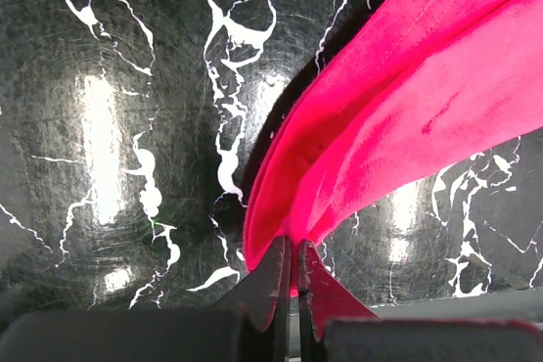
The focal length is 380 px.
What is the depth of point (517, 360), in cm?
3.2
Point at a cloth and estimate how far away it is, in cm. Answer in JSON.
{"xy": [476, 55], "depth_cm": 16.0}
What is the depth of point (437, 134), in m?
0.171
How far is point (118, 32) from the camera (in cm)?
13.8
